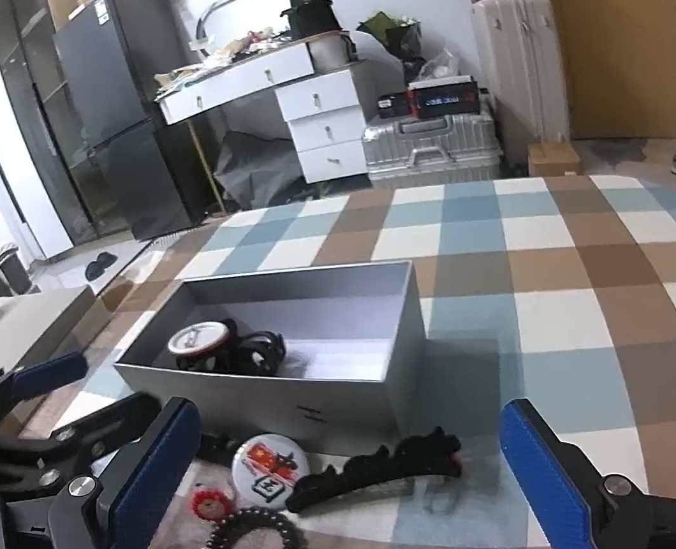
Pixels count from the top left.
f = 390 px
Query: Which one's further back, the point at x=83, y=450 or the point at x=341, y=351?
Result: The point at x=341, y=351
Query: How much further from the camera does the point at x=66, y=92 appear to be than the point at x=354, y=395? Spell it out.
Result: One thousand six hundred eighteen millimetres
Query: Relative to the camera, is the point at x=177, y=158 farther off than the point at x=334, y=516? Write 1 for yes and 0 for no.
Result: 1
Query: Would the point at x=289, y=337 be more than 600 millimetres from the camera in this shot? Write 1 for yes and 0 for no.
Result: 0
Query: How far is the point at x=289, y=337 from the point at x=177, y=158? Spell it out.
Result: One thousand eight hundred eighty-five millimetres
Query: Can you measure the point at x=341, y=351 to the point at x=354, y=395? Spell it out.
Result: One hundred four millimetres
